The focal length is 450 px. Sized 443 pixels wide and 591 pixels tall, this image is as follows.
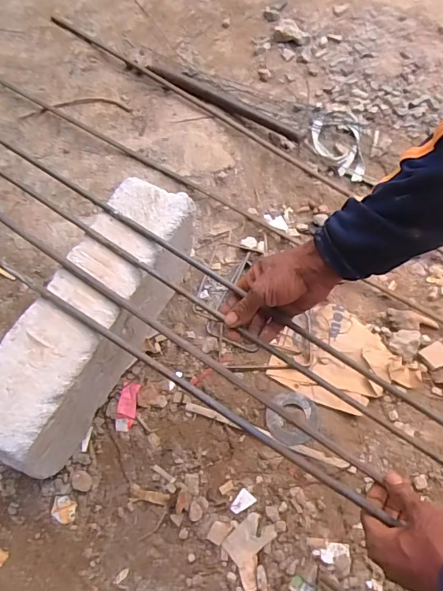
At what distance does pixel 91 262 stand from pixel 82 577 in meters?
0.41

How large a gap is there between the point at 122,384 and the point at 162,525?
0.20m

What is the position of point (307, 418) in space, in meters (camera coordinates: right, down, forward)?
(0.126, 0.179, 0.662)

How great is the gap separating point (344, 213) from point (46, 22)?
2.904ft

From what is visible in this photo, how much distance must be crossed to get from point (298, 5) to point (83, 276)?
84.5 centimetres

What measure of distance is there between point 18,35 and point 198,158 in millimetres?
500

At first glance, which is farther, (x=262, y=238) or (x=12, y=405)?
(x=262, y=238)

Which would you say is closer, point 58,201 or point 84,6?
point 58,201

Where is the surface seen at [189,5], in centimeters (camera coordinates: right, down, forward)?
(-7.1, -64.2, 100.3)

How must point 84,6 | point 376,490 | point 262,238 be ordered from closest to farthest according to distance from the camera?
1. point 376,490
2. point 262,238
3. point 84,6

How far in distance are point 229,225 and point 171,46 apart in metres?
0.44

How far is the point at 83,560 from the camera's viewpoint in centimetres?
60.2

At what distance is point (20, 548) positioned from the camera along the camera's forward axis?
60.9cm

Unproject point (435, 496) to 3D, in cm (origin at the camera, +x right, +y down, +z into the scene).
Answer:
(29.7, 27.9, 63.0)

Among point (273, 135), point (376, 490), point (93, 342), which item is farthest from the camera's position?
point (273, 135)

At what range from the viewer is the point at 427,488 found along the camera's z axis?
630mm

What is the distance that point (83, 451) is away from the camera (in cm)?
65.7

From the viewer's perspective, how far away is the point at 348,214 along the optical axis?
0.42 m

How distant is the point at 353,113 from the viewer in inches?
35.54

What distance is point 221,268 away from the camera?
776mm

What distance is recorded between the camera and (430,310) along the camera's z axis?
74.7cm

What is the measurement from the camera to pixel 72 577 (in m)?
0.59

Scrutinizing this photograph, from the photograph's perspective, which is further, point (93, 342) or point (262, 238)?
point (262, 238)
